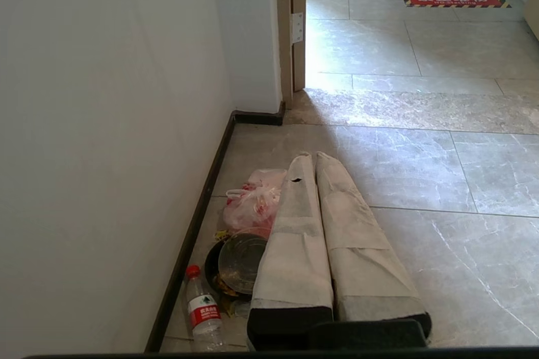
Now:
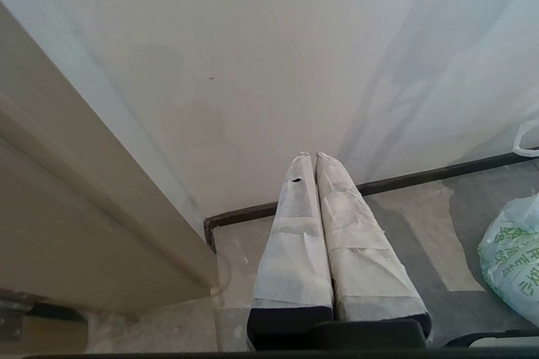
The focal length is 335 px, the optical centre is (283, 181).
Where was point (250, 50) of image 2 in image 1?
[26, 223]
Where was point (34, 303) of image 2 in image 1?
out of view
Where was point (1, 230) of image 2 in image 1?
out of view
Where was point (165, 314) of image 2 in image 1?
out of view
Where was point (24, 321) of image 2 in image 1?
out of view
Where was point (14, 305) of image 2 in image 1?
out of view
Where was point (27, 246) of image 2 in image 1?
out of view
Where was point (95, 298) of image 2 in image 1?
out of view
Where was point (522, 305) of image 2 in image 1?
out of view
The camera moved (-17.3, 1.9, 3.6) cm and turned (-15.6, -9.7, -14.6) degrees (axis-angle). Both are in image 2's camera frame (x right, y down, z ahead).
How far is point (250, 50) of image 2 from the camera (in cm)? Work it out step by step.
Same point in image 1: (26, 223)
Lens distortion: small
Corrected for the turn = (26, 223) rotated by (15.6, 9.7, 14.6) degrees = (110, 78)
Shift in x = 110 - 250 = -140 px
Pixels from centre = 110 - 283 = -173 px
Depth = (focal length × move right - pixels from centre × move ahead) / shift = (335 × (-17.3) - (-173) × 3.6) / (-140) = (-5795.5 - (-622.8)) / (-140) = -5172.7 / (-140) = 36.9 cm
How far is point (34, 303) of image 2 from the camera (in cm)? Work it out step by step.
Same point in image 1: out of view, so can't triangulate
Depth ≈ 53.0 cm
